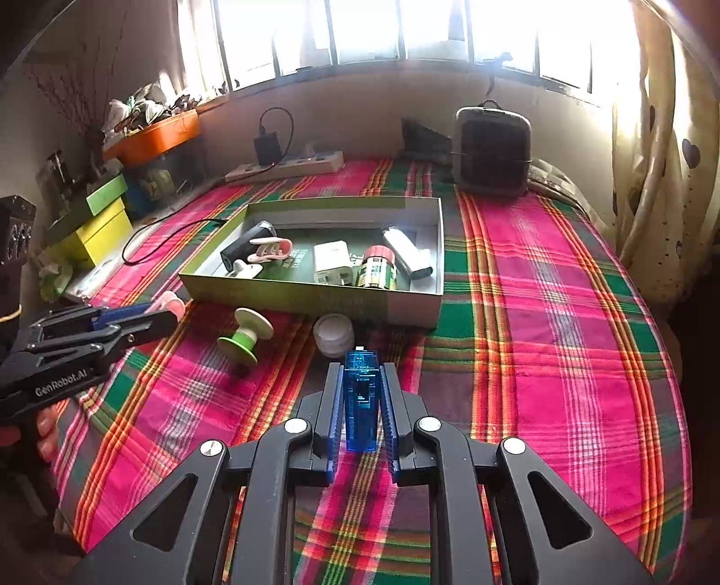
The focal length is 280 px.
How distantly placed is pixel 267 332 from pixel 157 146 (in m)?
0.579

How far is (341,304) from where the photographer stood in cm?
20.2

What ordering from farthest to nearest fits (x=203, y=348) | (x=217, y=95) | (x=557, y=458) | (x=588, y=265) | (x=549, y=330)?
(x=217, y=95) → (x=588, y=265) → (x=203, y=348) → (x=549, y=330) → (x=557, y=458)

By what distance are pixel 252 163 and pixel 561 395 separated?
671 mm

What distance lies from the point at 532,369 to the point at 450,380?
0.062m

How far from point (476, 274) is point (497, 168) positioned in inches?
7.99

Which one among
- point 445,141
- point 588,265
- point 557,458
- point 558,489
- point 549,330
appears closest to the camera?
point 558,489

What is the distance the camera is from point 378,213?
11.72 inches

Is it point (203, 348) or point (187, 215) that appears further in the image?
point (187, 215)

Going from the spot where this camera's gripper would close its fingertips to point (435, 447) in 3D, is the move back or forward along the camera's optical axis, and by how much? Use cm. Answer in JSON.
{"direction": "back", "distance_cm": 5.8}

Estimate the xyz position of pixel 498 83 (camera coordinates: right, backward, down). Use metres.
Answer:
(0.271, -0.357, -0.424)

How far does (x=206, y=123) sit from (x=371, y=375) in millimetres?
766

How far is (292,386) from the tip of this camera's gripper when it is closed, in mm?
69

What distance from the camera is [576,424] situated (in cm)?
12.5

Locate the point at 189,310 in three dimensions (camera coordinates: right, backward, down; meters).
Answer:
(-0.172, -0.244, 0.008)

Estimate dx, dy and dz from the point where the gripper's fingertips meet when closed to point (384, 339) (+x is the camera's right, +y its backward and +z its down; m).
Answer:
(0.018, -0.069, -0.010)

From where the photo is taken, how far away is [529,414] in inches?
5.49

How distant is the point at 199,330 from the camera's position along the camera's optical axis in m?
0.223

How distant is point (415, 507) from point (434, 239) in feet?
0.793

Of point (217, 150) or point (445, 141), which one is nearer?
point (445, 141)

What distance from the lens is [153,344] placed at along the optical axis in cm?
21.7

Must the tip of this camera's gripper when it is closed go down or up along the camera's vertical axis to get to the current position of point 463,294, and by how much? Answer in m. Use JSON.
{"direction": "up", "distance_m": 0.043}

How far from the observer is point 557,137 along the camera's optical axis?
0.384 metres

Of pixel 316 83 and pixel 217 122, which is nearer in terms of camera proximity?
pixel 316 83

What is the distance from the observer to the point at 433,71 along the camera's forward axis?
0.382 meters

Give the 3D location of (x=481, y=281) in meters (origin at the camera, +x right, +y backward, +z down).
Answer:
(0.109, -0.229, -0.018)

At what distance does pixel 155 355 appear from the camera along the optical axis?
20.5cm
